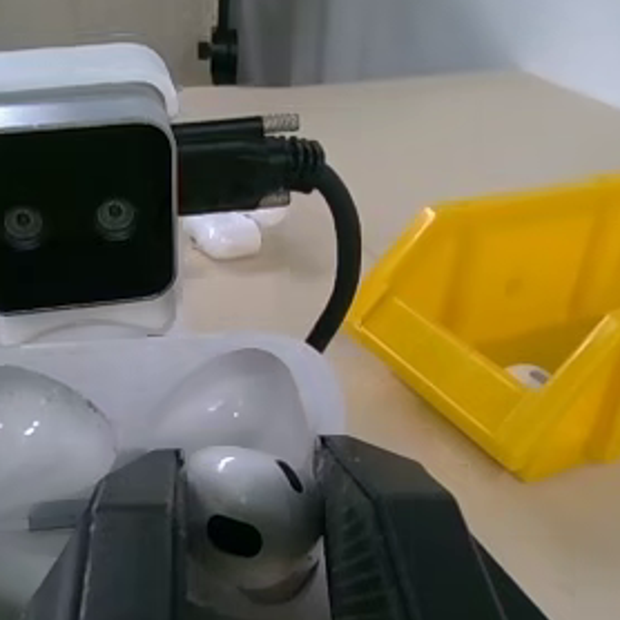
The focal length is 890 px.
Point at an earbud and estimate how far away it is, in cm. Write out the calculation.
Location: (255, 516)
Edges: (253, 451), (253, 592)
Size in the image = 592 − 451 = 141 px
Real size ≈ 1.6 cm
Depth = focal length × real size ÷ size in the image = 890 × 1.6 ÷ 141 = 10.1 cm
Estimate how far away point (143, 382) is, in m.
0.110
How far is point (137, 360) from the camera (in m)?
0.111
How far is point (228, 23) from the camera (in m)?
1.204
